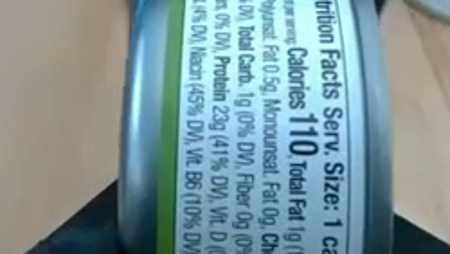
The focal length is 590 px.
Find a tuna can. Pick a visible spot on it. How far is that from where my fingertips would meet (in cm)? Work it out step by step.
Where the fingertips would meet: pixel (217, 201), depth ≈ 11.0 cm
Tuna can: pixel (256, 217), depth ≈ 7.3 cm
Ahead = object depth − fingertip depth = 7.3 − 11.0 = -3.7 cm
Right of the fingertips ≈ 0.2 cm
Down from the fingertips ≈ -0.4 cm
Distance = √(ahead² + right² + down²) = √((-3.7)² + 0.2² + (-0.4)²) = 3.7 cm
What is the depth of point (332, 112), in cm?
7.5
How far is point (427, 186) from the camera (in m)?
0.324
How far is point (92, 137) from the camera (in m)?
0.270
